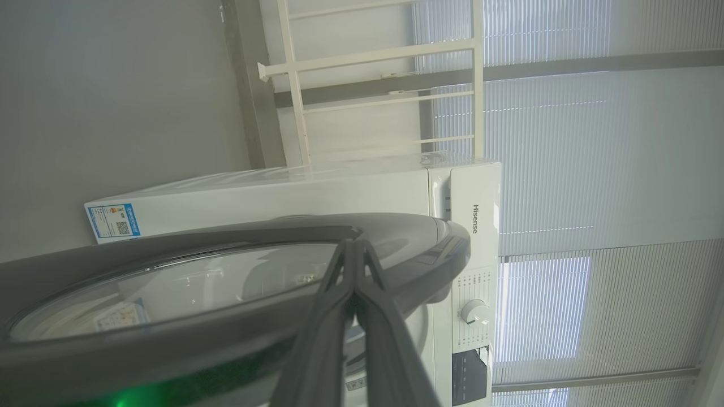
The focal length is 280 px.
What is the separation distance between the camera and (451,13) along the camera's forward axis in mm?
935

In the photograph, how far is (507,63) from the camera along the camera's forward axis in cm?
96.0

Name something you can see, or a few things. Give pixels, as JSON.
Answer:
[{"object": "door", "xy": [418, 237]}]

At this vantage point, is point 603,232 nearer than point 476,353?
No

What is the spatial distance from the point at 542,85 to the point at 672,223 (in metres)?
0.798

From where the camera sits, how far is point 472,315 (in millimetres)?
510

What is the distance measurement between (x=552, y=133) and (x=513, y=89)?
22.3 centimetres

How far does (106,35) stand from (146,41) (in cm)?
10.7

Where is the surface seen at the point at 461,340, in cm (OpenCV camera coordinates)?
(19.2, 27.5, 53.2)

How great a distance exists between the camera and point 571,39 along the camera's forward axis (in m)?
0.922

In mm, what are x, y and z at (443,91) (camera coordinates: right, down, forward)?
(292, -378, 985)

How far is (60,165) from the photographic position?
1.525 feet

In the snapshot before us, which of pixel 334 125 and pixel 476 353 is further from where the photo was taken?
pixel 334 125

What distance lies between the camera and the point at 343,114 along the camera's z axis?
40.74 inches

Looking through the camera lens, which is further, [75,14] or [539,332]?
[539,332]

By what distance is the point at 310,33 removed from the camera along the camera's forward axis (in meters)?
0.991

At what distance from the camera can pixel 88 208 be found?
0.510m

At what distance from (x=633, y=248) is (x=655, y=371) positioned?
0.706 m
